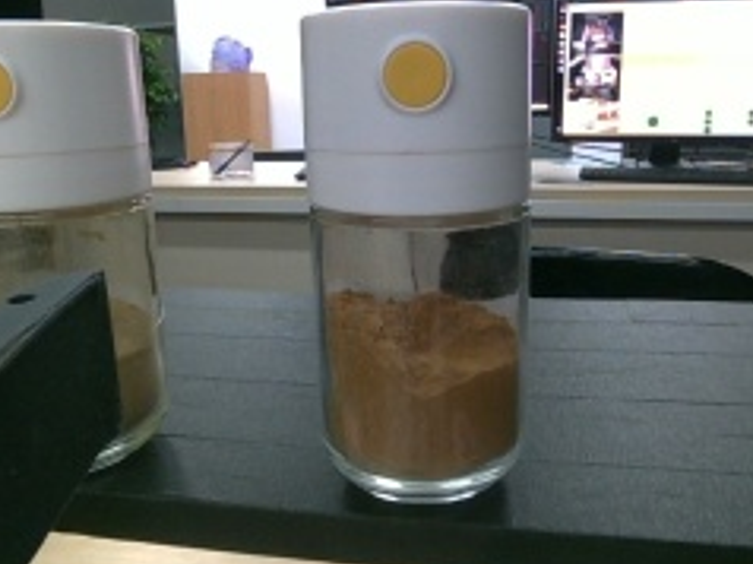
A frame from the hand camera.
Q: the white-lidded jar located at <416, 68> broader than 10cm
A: no
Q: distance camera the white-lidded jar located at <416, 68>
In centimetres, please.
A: It's about 15.0cm away.
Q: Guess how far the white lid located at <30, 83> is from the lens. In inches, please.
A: It's roughly 6.7in from the lens.
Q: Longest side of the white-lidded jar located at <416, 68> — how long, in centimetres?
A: I'd guess 12.4cm.
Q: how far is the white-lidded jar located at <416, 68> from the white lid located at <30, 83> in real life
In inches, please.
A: They're about 3.9in apart.
